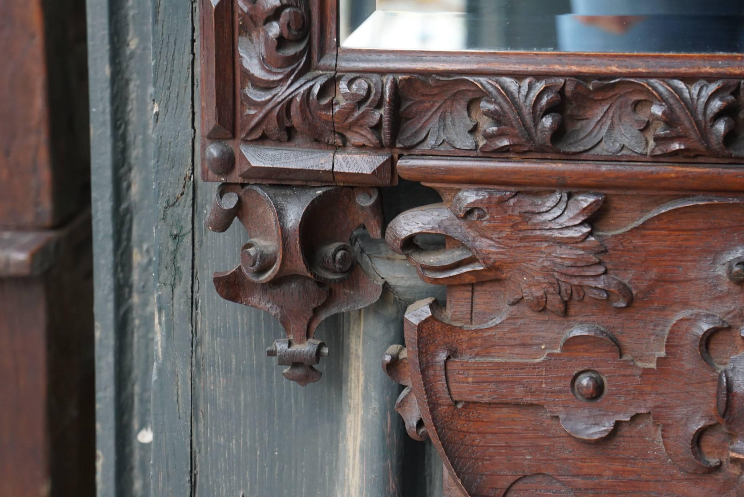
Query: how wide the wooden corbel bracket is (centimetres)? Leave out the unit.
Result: 10.9
